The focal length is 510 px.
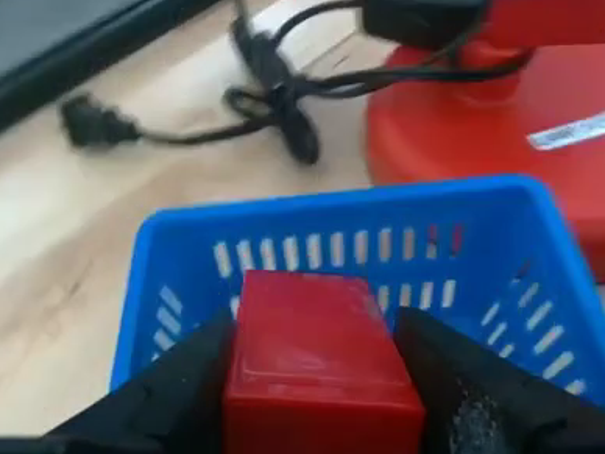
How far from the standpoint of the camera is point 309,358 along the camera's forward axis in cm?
9.1

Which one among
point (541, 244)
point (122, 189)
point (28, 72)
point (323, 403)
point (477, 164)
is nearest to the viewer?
point (323, 403)

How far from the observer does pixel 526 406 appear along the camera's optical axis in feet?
0.217

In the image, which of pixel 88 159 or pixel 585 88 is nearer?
pixel 585 88

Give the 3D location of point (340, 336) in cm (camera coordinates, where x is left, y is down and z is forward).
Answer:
(-0.7, 2.2, 10.0)

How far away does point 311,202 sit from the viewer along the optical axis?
14.3cm

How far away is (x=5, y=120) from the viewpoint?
0.269 m

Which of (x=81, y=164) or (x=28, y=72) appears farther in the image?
(x=28, y=72)

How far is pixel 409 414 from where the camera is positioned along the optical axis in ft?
0.268

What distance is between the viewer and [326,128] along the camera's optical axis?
0.244 metres

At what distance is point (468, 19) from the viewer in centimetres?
20.4

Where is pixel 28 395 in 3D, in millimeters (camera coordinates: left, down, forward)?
(99, 61, 174)

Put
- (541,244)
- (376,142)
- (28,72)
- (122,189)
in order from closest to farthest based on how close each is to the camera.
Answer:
(541,244) → (376,142) → (122,189) → (28,72)

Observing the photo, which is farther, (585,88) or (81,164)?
(81,164)

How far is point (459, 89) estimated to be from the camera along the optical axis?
8.16 inches

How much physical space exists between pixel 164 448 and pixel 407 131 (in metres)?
0.167

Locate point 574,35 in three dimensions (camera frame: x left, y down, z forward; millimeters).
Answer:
(-91, -65, 177)

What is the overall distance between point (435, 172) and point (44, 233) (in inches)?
6.67

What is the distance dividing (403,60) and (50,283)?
0.592 feet

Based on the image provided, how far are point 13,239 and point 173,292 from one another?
0.390 feet

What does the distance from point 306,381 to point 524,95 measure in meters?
0.168

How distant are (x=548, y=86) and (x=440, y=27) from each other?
1.93 inches

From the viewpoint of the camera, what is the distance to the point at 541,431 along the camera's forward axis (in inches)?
2.38
